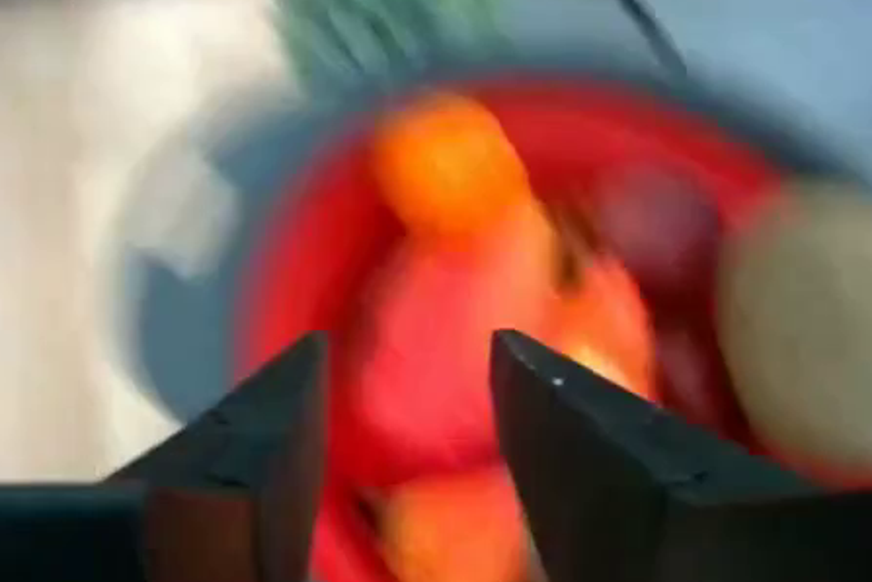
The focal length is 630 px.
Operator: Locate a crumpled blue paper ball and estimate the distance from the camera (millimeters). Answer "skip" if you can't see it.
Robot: skip
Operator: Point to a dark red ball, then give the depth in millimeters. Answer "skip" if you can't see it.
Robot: [656, 213], 183 mm
